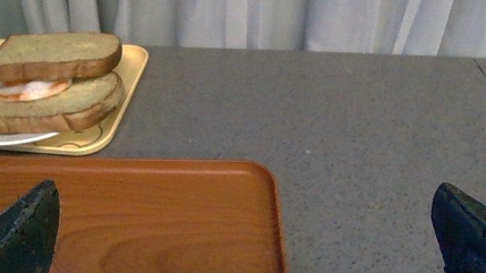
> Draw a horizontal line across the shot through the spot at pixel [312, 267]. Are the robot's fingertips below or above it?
Above.
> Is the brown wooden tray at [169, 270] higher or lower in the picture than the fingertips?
Lower.
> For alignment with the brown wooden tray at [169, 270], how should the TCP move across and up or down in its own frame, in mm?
Left: 40mm, then down: 230mm.
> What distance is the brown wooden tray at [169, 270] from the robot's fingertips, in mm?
284mm.
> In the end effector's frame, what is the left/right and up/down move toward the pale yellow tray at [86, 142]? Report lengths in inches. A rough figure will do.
Left: 6in, then down: 9in.
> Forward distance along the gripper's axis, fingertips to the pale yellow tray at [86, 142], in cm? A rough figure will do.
32cm.
